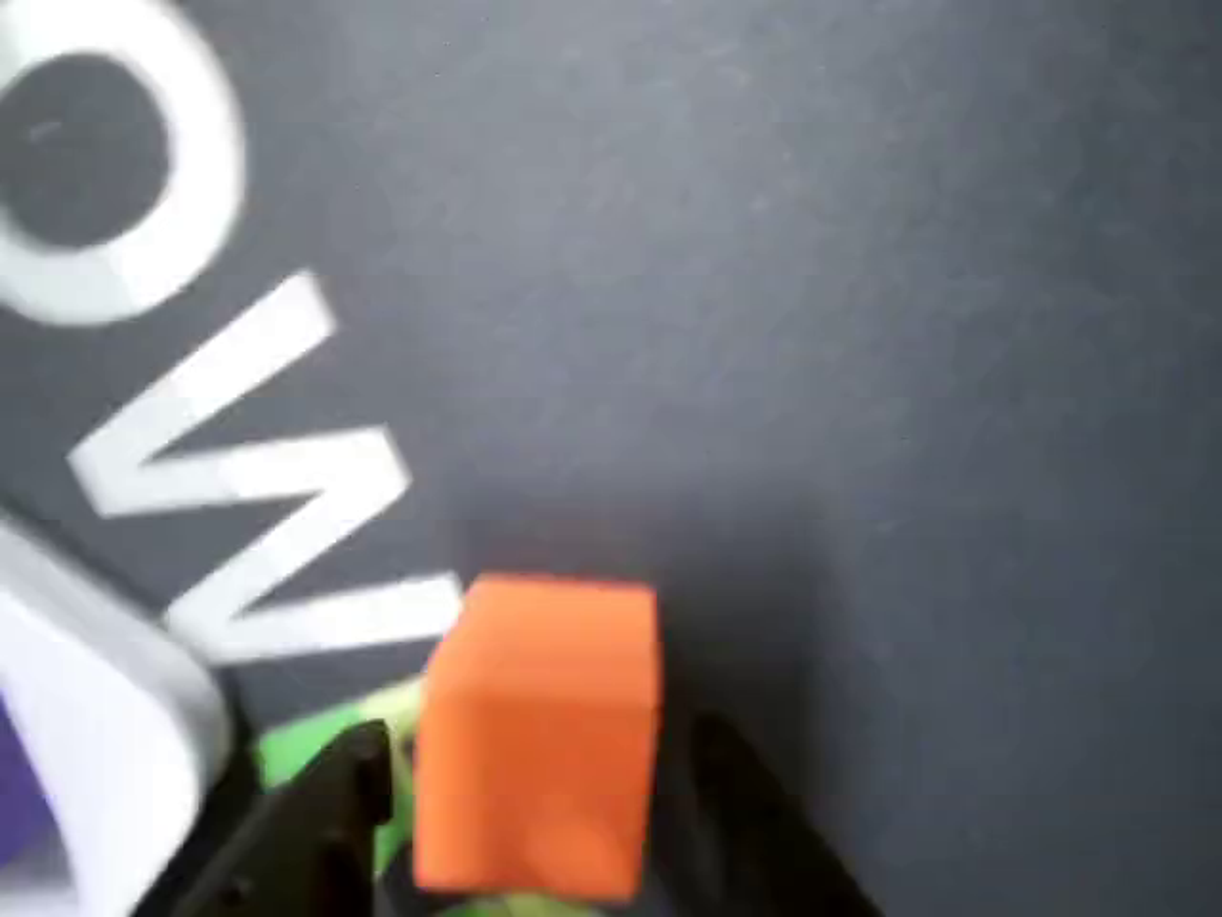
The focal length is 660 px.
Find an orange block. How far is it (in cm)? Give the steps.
Pixel: (541, 736)
Opposite edges: (417, 728), (657, 744)
Apparent span = √((657 - 417)² + (744 - 728)²) = 241 px
Real span ≈ 2.5 cm
Depth = focal length · real span / apparent span = 660 · 2.5 / 241 = 6.8 cm
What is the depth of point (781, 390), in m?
0.085
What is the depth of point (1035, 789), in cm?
10.1
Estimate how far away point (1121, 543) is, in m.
0.089
